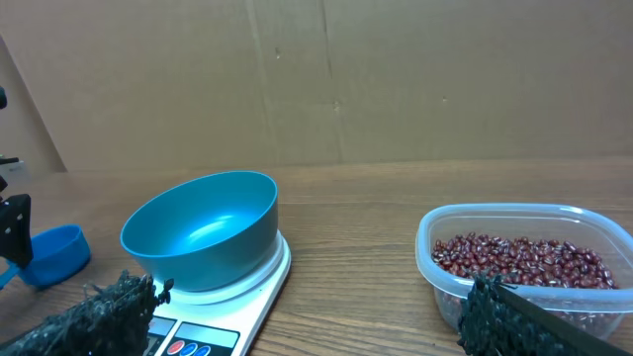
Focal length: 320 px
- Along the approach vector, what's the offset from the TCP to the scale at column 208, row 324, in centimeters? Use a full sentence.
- Along where the gripper points, the separation between its tips and the scale at column 208, row 324 is 14.6 centimeters.
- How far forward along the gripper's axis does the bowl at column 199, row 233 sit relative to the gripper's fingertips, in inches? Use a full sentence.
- In the pointing direction, the distance still to close between the jaws and the bowl at column 199, row 233 is 10.6 inches.
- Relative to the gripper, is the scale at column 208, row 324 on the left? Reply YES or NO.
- YES.
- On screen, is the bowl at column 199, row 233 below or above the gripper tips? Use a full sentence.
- In the picture, the bowl at column 199, row 233 is above the gripper tips.
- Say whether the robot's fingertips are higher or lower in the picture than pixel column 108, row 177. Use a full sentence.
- The robot's fingertips are lower in the picture.
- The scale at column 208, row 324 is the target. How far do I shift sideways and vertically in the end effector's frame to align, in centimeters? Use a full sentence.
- It's 10.1 centimeters left and 18.4 centimeters down in the gripper's frame.
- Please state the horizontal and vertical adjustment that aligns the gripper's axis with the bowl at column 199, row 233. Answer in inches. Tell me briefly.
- You'd move 5.8 inches left and 6.5 inches down.
